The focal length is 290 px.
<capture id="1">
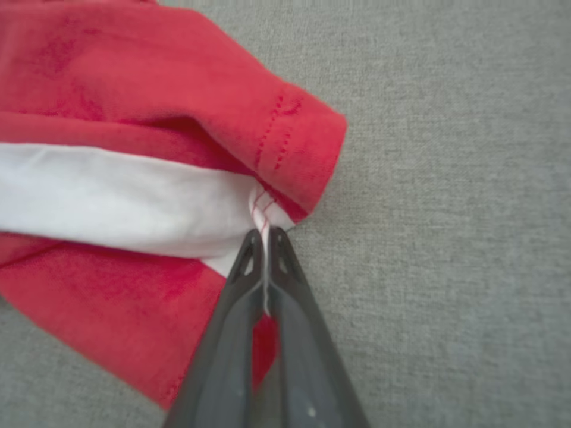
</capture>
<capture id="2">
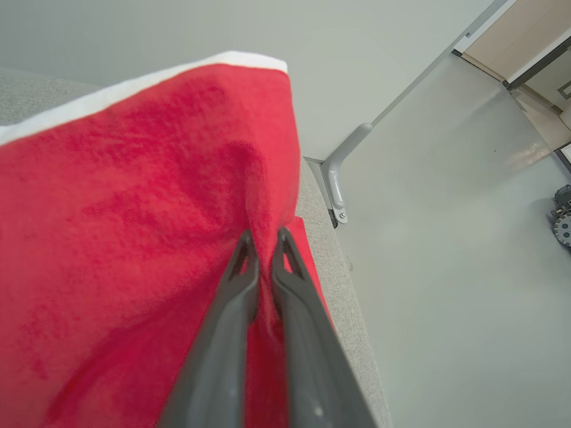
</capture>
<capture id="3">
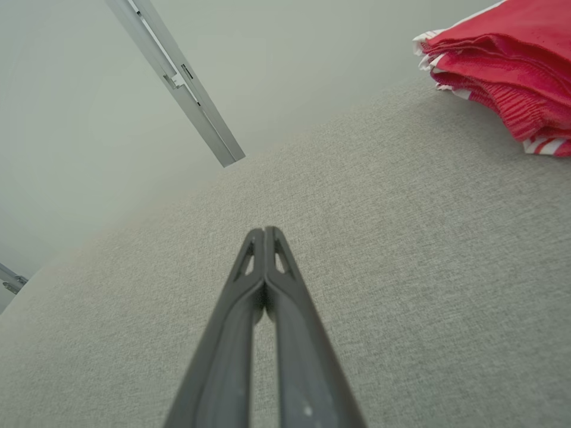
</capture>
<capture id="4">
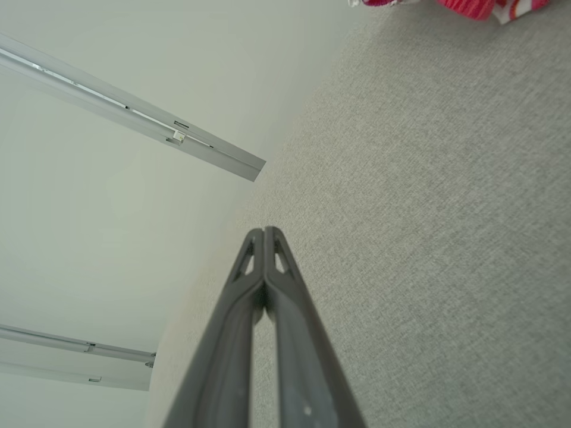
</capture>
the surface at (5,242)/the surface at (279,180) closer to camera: The surface at (279,180)
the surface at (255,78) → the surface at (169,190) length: 37.0 centimeters
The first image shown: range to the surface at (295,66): 14.4 centimeters
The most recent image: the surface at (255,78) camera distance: 64.7 centimeters
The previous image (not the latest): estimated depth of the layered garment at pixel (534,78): 18.8 centimeters
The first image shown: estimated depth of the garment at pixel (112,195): 8.3 centimeters
